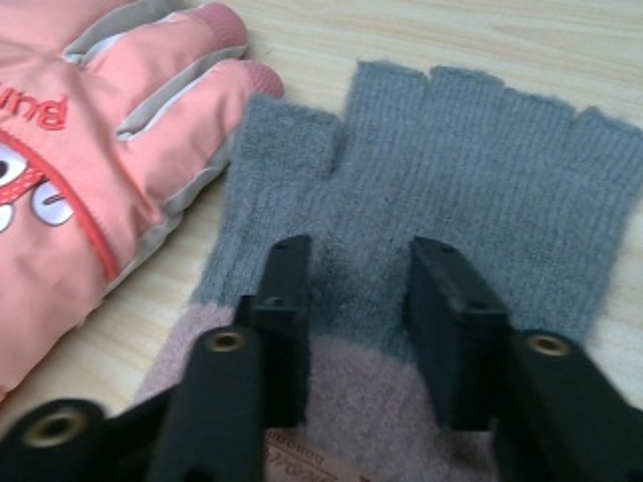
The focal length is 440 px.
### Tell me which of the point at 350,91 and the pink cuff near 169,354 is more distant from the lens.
The point at 350,91, it's more distant.

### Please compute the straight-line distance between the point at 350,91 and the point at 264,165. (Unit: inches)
I get 1.8 inches.

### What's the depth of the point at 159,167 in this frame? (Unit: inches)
About 4.5 inches from the camera.

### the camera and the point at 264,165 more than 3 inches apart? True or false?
true

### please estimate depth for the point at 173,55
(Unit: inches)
The camera is 5.0 inches from the point at 173,55.

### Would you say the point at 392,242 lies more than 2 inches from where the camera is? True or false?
true

